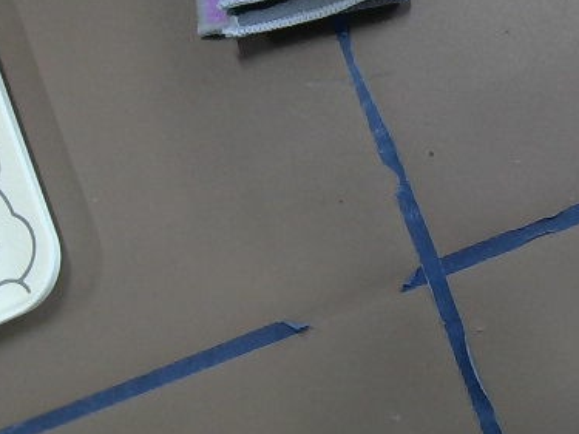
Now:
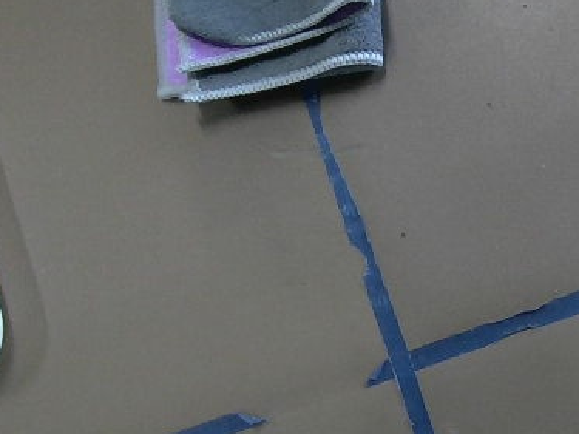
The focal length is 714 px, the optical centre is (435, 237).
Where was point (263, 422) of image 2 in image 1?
[307, 328]
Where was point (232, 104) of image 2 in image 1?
[268, 39]
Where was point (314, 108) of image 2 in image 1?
[345, 41]
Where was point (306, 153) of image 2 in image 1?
[339, 82]
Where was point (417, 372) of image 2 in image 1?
[448, 277]
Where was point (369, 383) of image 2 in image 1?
[404, 289]
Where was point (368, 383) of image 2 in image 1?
[402, 289]
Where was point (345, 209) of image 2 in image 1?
[377, 132]
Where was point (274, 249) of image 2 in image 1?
[312, 171]
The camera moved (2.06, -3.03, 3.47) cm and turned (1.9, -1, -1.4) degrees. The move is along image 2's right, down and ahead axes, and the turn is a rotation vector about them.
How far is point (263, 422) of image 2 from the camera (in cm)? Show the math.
Match in image 1: (307, 328)
Lens distortion: small
Corrected for the turn = (307, 328) rotated by (-1.9, 1, 1.4) degrees = (317, 349)
Disparity in y = 349 - 422 = -73 px
Pixels from centre = 349 - 237 = 112 px
Depth = (focal length * move down - pixels from centre * move ahead) / disparity = (714 * (-3.03) - 112 * 3.47) / (-73) = (-2163.42 - 388.64) / (-73) = -2552.06 / (-73) = 35.0 cm
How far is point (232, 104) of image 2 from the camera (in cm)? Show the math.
Match in image 1: (268, 39)
Lens distortion: small
Corrected for the turn = (268, 39) rotated by (-1.9, 1, 1.4) degrees = (287, 61)
Disparity in x = 287 - 232 = 55 px
Pixels from centre = 287 - 435 = -148 px
Depth = (focal length * move right - pixels from centre * move ahead) / disparity = (714 * 2.06 - (-148) * 3.47) / 55 = (1470.84 - (-513.56)) / 55 = 1984.4 / 55 = 36.1 cm
